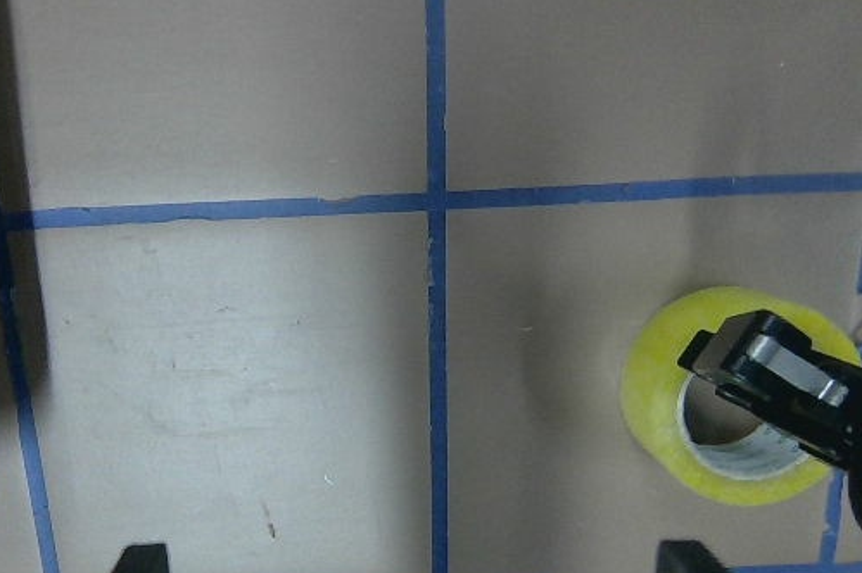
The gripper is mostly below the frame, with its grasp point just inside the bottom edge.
**I need to line up with the tape. How far sideways? Give it in centimeters. Roughly is fine.**
Best guess: 20 centimeters to the right.

**Along the line the hand is pointing, how far ahead of the fingertips does the tape lie? Give it in centimeters. Roughly is fine.**
Looks like 26 centimeters.

